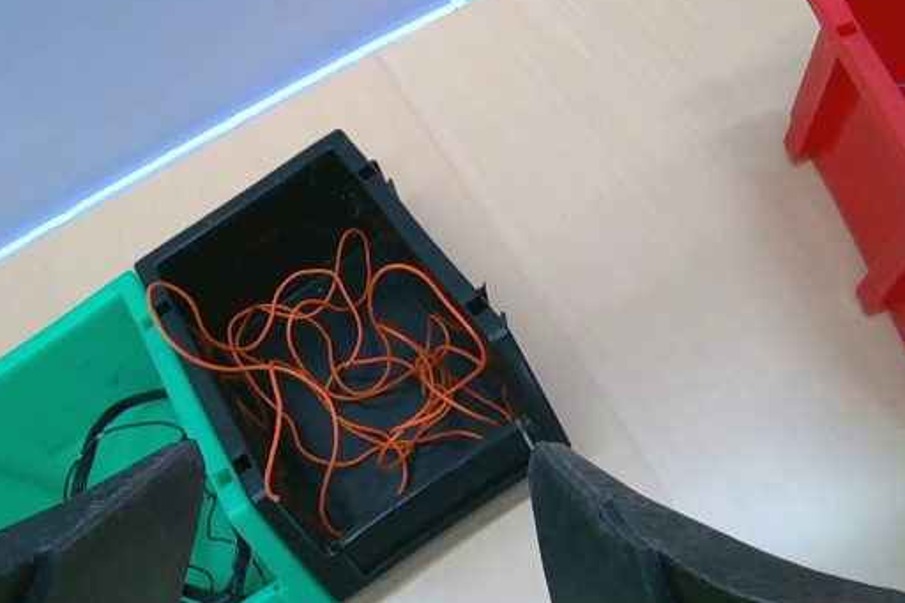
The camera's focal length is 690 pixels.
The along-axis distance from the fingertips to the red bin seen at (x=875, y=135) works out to 6.8 in.
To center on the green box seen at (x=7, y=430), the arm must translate left.
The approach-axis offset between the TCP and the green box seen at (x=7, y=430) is 4.7 in.
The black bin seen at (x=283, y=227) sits 8.7 in from the gripper's fingertips.
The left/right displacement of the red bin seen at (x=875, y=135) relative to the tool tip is 8.1 in right.
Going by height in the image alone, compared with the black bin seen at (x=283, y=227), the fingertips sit lower.
